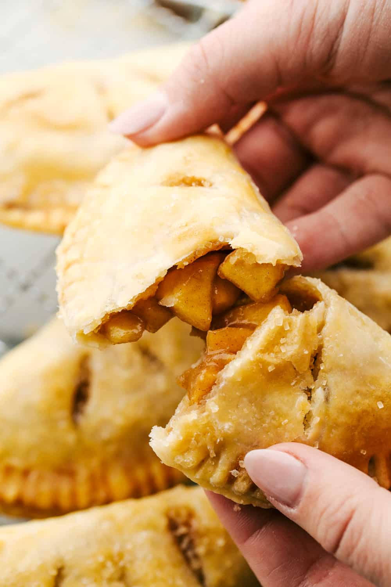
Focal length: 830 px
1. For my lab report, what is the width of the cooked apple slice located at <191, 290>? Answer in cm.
1.3 cm
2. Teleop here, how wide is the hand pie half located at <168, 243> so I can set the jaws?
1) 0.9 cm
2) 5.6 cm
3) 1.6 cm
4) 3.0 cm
2
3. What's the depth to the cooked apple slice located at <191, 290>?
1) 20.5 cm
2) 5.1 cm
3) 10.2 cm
1
